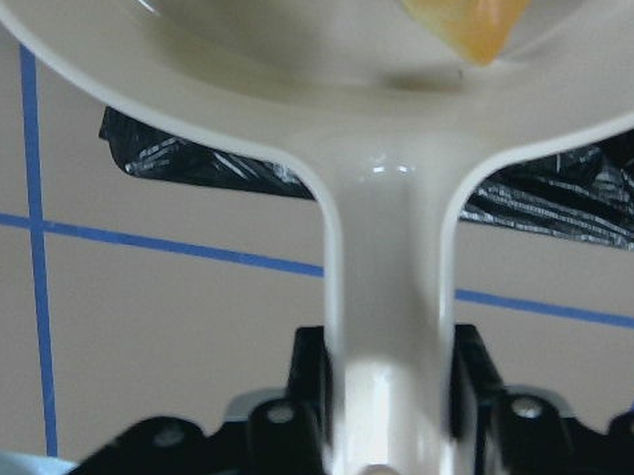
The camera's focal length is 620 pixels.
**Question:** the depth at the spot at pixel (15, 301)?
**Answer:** Depth: 21.6 in.

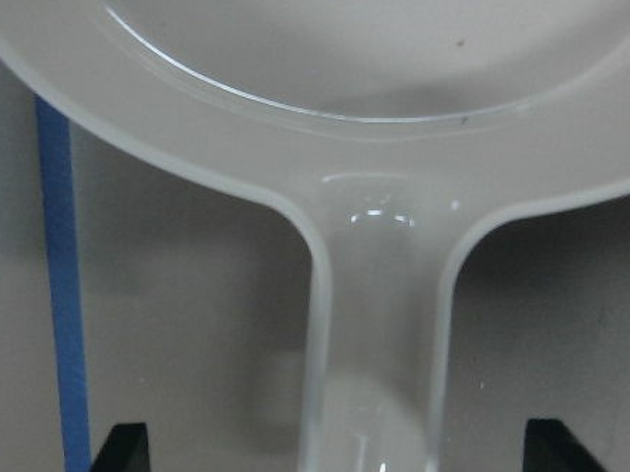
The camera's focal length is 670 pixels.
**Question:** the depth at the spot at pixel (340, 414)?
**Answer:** Depth: 5.5 in.

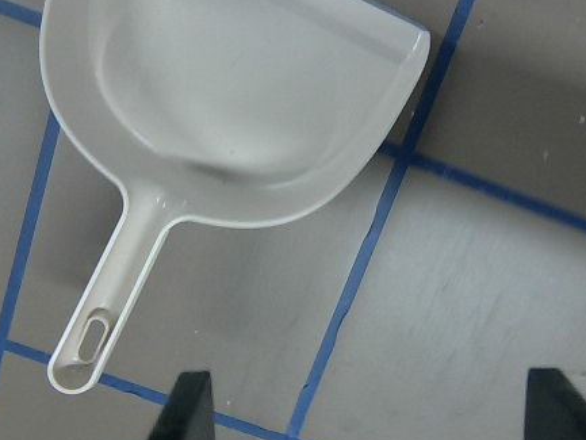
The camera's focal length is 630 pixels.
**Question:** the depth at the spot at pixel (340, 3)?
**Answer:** Depth: 16.4 in.

